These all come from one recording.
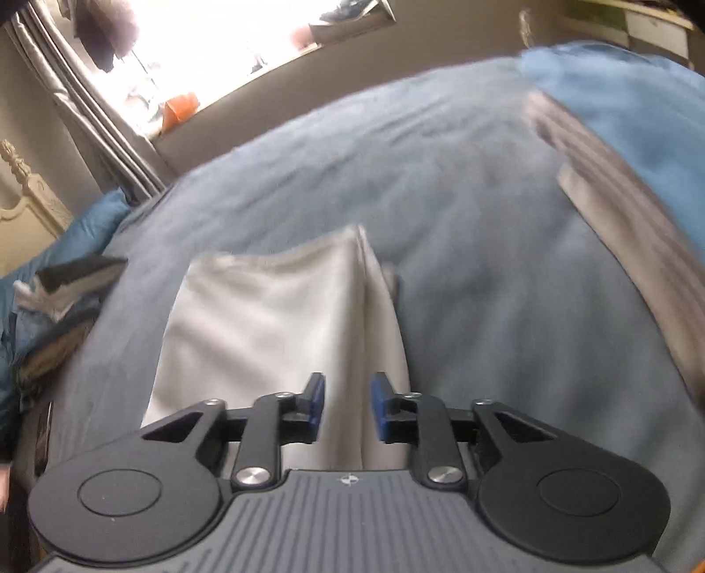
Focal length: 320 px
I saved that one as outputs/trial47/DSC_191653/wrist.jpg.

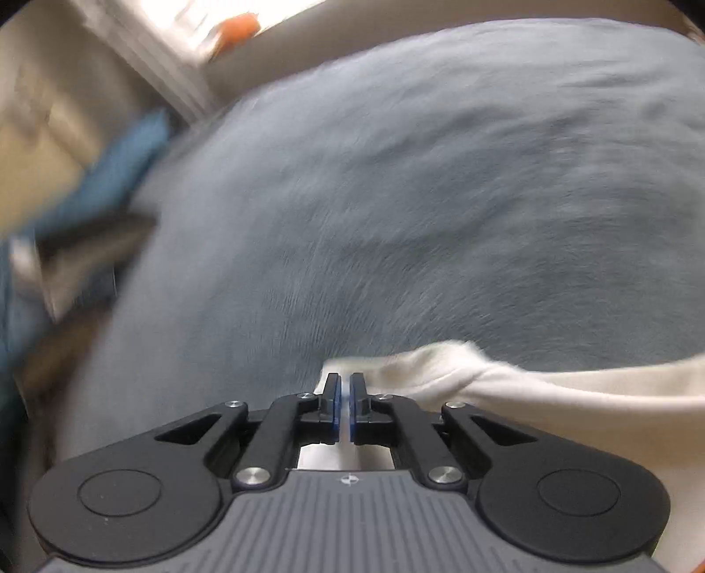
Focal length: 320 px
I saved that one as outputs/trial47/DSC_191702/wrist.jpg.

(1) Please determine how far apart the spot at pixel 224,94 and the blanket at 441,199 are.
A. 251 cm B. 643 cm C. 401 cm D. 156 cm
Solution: D
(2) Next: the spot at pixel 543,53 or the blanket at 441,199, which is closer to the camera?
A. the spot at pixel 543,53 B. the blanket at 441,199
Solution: B
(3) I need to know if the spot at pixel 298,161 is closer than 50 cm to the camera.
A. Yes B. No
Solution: A
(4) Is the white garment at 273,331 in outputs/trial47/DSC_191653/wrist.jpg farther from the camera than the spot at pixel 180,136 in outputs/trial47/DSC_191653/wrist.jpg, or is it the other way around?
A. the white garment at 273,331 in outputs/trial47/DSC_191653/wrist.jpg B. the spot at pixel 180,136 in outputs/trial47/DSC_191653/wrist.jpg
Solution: B
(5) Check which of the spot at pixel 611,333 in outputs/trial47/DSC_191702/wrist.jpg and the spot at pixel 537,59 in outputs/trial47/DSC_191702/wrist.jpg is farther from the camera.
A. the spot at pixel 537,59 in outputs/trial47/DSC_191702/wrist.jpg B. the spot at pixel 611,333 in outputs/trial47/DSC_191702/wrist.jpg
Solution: A
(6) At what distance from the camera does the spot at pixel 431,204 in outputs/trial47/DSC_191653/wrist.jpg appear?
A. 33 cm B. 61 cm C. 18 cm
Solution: A
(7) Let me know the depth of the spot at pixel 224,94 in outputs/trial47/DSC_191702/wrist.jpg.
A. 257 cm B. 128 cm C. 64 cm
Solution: B
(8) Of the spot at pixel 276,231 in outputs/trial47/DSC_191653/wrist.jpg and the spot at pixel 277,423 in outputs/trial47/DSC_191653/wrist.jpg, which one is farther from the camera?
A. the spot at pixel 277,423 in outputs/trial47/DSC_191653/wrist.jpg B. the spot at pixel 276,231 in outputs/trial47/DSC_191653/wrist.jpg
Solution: B
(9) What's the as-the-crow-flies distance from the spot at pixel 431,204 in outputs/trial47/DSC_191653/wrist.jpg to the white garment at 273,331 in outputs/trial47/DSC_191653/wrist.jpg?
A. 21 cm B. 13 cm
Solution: A
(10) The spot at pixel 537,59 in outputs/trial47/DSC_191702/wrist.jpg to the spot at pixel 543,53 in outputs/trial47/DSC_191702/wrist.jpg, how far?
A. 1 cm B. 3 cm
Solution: B
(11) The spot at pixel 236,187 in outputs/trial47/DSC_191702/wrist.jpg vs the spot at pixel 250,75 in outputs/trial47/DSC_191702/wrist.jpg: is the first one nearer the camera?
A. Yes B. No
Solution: A
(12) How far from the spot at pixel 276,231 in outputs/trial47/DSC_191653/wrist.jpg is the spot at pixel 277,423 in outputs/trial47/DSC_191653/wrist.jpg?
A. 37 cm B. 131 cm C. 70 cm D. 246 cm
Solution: A
